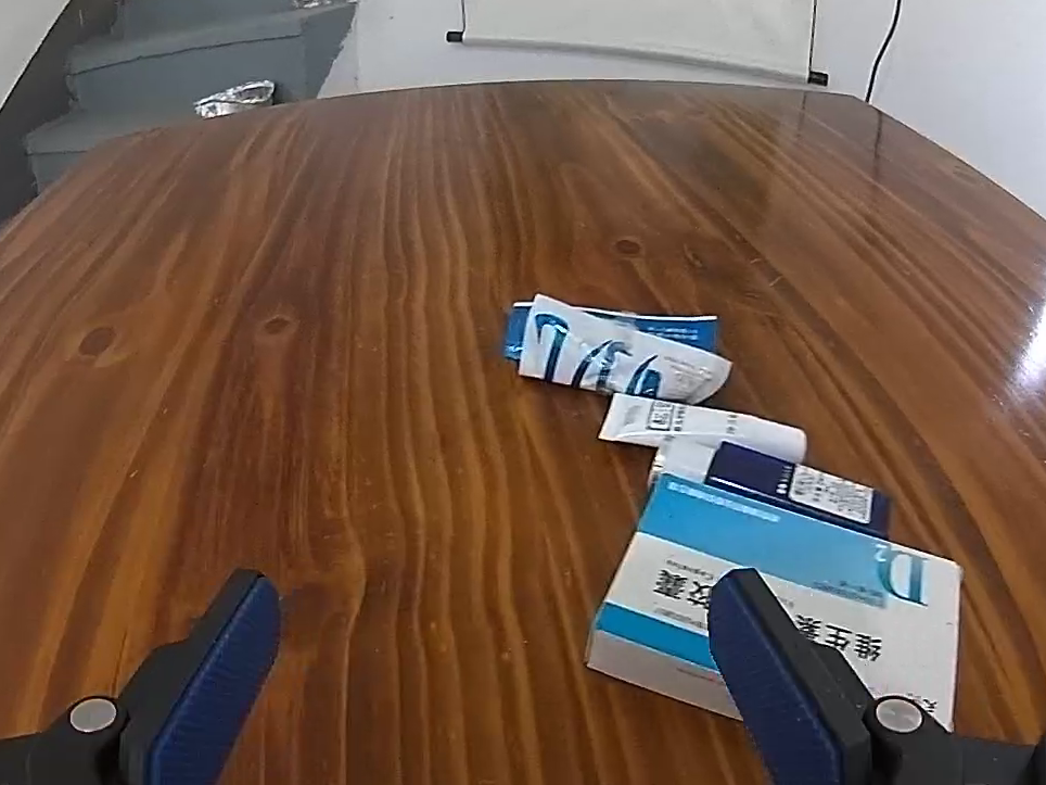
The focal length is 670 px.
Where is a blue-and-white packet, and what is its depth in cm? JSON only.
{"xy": [582, 349], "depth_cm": 27.2}
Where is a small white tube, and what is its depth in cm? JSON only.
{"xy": [636, 417], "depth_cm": 25.4}
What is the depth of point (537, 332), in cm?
27.9
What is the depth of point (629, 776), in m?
0.160
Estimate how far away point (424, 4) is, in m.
1.290
